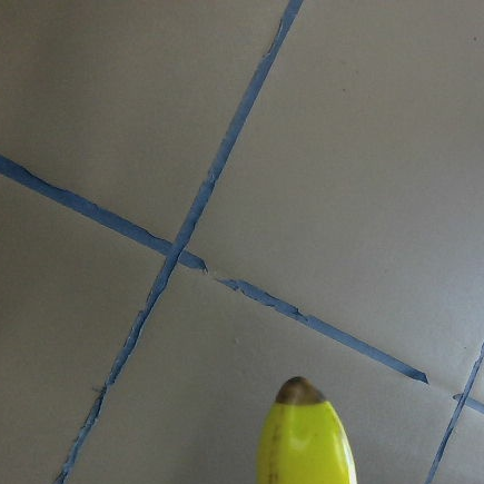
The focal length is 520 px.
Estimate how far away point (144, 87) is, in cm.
34.4
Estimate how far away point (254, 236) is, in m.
0.41
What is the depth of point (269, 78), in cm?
39.4
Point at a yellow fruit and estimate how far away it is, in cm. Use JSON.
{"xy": [306, 464], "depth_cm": 17.8}
